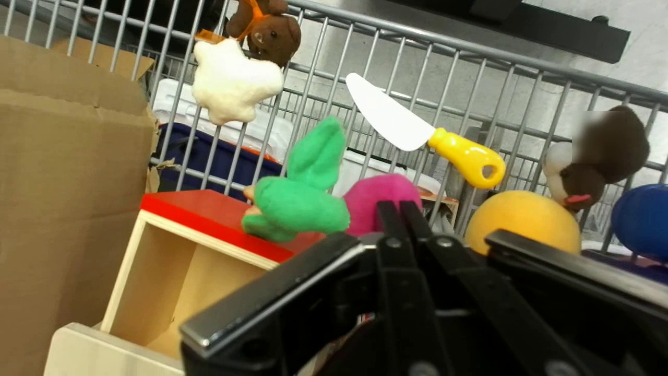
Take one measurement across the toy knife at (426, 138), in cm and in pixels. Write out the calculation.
Real span ≈ 12.2 cm
Endpoints: (351, 96), (500, 180)
Span in pixels = √((500 − 351)² + (180 − 96)²) = 171 px
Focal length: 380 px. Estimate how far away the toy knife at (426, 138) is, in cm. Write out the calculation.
Distance from the camera = focal length × real span ÷ span in pixels = 380 × 12.2 ÷ 171 = 27.1 cm
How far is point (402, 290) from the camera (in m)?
0.099
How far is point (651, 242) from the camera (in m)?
0.225
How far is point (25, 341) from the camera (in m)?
0.239
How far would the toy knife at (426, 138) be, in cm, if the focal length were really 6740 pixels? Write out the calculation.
Distance from the camera = focal length × real span ÷ span in pixels = 6740 × 12.2 ÷ 171 = 480.9 cm
